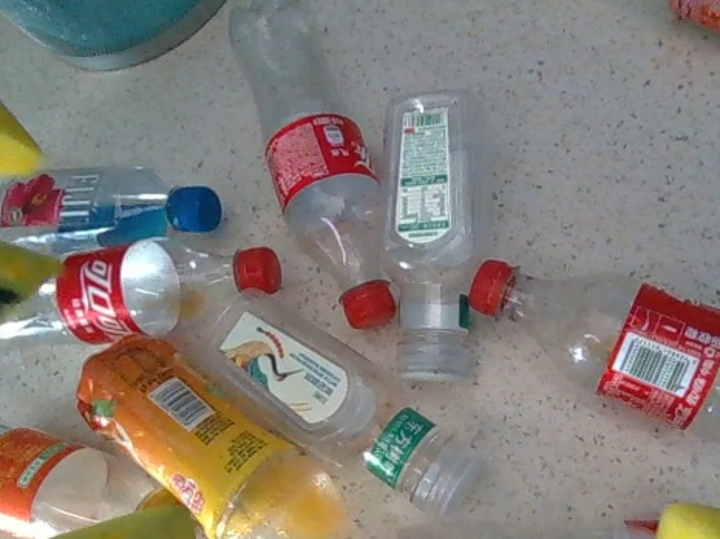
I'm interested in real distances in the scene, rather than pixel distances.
direct distance the spot at pixel (207, 79)–the spot at pixel (441, 372): 31.8 centimeters.
depth at the spot at pixel (441, 372): 31.8 centimeters.
the spot at pixel (207, 79) depth: 49.9 centimeters.
range the spot at pixel (286, 209) to the spot at pixel (388, 348): 10.5 centimeters.
less depth (the spot at pixel (553, 150) vs the spot at pixel (28, 284)): The spot at pixel (28, 284).
the spot at pixel (388, 348) observed depth: 36.9 centimeters.
